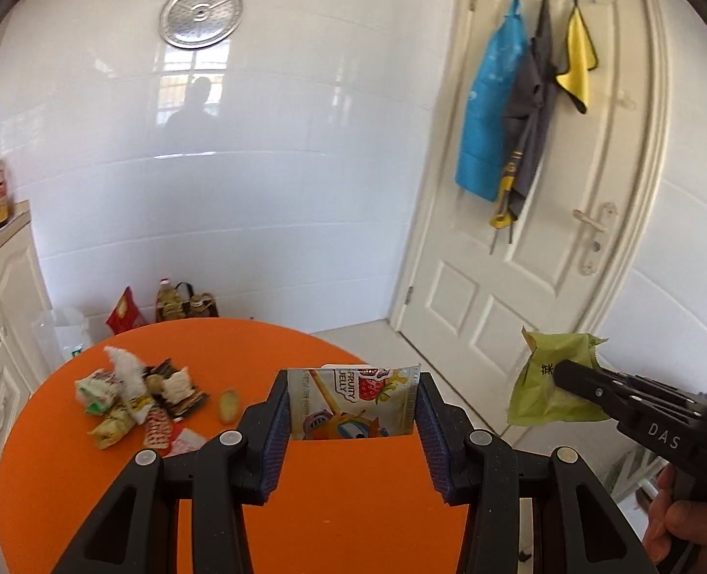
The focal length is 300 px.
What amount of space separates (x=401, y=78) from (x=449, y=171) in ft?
1.613

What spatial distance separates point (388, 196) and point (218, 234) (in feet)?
2.376

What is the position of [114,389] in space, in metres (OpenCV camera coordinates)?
(-0.281, 0.120, 0.262)

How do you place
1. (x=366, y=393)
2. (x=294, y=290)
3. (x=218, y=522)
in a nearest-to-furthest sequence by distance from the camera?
(x=218, y=522)
(x=366, y=393)
(x=294, y=290)

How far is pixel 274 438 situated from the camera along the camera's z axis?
2.92 inches

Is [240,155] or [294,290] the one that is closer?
[240,155]

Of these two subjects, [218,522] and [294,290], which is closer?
[218,522]

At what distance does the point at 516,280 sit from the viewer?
108.2 centimetres

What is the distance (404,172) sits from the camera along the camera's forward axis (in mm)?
1248

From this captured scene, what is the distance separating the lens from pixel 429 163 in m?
1.280

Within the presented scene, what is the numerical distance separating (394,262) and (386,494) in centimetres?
133.1

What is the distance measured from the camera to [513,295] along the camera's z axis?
1.101 meters

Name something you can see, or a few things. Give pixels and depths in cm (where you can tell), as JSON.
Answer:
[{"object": "fruity jelly packet", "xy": [348, 403], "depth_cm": 10.2}, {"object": "white door", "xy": [547, 206], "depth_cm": 91.6}, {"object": "crumpled green wrapper", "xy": [543, 386]}, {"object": "round orange table", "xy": [343, 513], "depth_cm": 23.0}]

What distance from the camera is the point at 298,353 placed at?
408mm

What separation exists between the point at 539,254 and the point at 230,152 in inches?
44.95

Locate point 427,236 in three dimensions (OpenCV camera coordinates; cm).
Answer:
(36.9, -25.2, 148.6)

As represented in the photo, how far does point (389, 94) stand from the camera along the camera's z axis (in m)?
1.002

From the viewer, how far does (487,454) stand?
0.200 ft
